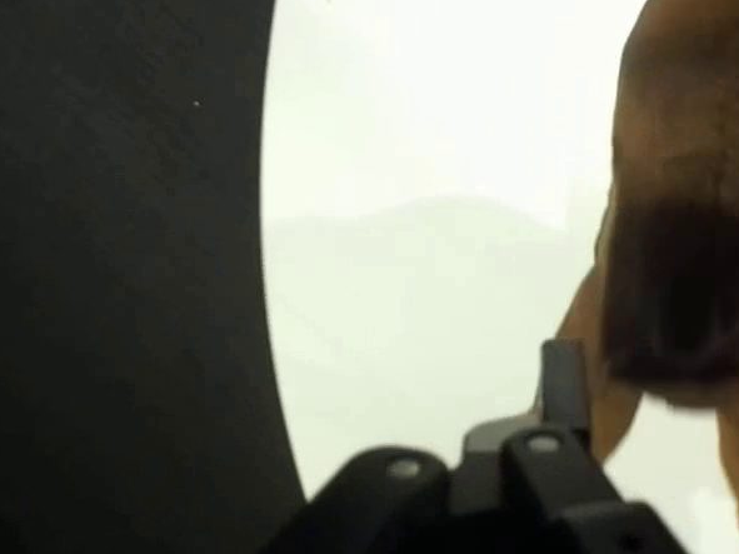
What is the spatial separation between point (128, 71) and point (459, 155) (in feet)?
3.470

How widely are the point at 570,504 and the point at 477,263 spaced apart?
0.966ft

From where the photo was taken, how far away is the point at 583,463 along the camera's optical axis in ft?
0.388

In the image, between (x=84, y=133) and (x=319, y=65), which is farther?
(x=84, y=133)

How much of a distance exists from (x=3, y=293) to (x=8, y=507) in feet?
1.590

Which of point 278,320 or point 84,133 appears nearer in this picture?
point 278,320

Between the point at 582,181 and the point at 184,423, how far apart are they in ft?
4.303

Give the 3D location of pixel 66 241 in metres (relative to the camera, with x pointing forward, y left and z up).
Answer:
(1.530, 0.456, 0.054)

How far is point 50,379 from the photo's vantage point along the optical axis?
1680 mm

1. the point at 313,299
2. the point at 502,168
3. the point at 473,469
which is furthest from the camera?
the point at 313,299

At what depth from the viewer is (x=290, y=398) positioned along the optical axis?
1.549 feet

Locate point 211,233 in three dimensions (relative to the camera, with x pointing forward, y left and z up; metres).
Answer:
(1.395, 0.221, 0.064)

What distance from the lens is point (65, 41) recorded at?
1374mm

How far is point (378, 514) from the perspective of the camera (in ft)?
0.360

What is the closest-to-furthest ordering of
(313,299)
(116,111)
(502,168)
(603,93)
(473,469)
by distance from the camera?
1. (473,469)
2. (603,93)
3. (502,168)
4. (313,299)
5. (116,111)

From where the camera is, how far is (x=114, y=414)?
164.7 centimetres

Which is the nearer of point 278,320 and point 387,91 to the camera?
point 387,91

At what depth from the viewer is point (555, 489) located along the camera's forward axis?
11.0cm

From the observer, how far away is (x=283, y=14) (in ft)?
1.294

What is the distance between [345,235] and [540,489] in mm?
316

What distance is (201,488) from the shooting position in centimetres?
163.0

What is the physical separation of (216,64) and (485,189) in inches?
37.78

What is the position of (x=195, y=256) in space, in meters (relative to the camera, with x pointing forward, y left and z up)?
(1.431, 0.249, 0.030)
